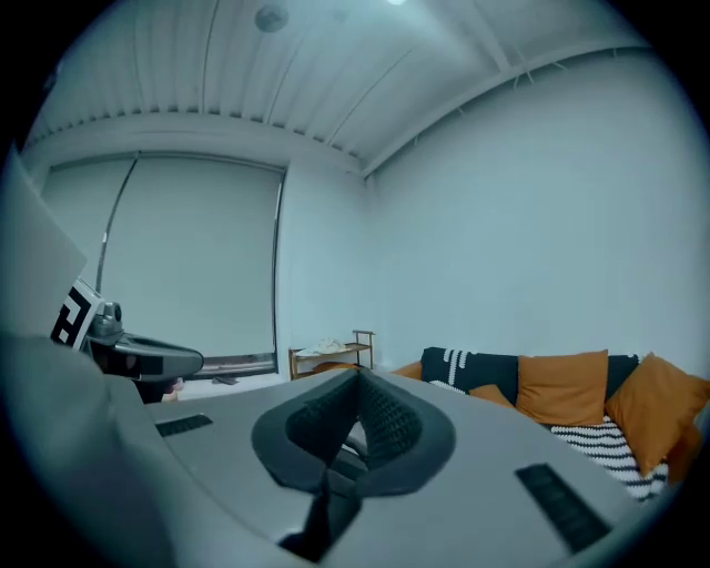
far object the surface at (474, 391) vs the surface at (314, 194) - The surface at (314, 194).
the surface at (434, 247) distance from lens - 5.3 feet.
the surface at (434, 247) distance from the surface at (259, 288) - 6.4 feet.
